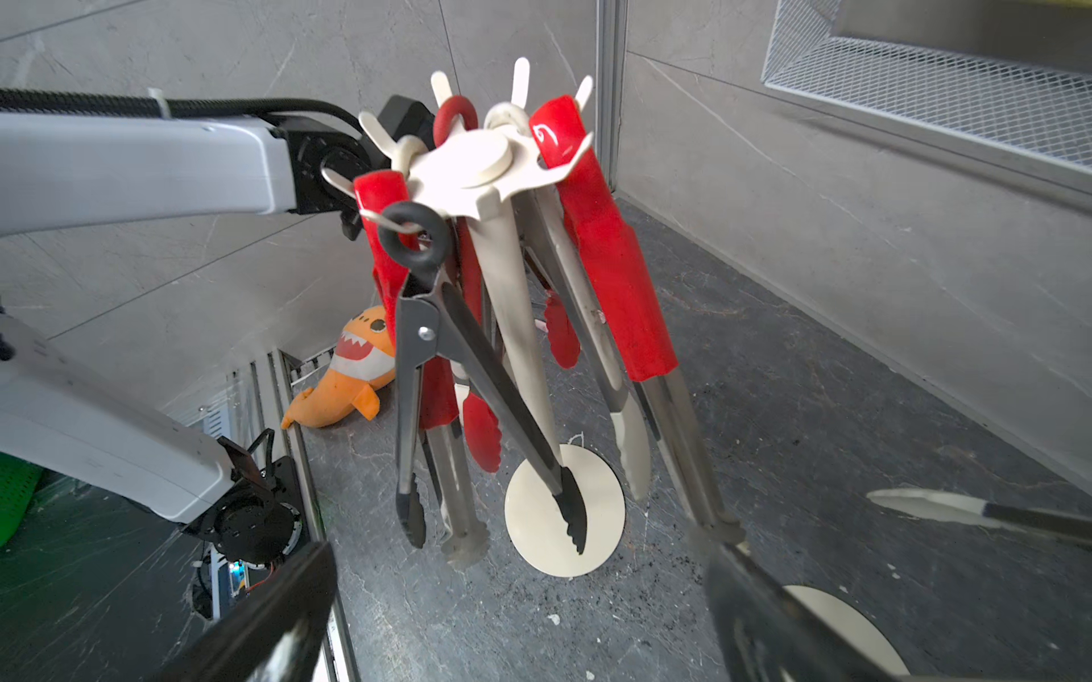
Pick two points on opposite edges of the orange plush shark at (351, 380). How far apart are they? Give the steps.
True size: about 8.1 cm
Endpoints: (329, 365), (379, 400)
Apparent size = sqrt((379 - 329)^2 + (400 - 365)^2) = 61 px
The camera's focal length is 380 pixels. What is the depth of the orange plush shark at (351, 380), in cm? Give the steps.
Depth = focal length * true size / apparent size = 380 * 8.1 / 61 = 50.5 cm
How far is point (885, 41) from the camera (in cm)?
37.2
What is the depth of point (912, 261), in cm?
44.1
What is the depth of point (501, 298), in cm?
17.3
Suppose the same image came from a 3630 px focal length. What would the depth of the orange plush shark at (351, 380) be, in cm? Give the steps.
Depth = focal length * true size / apparent size = 3630 * 8.1 / 61 = 482.0 cm
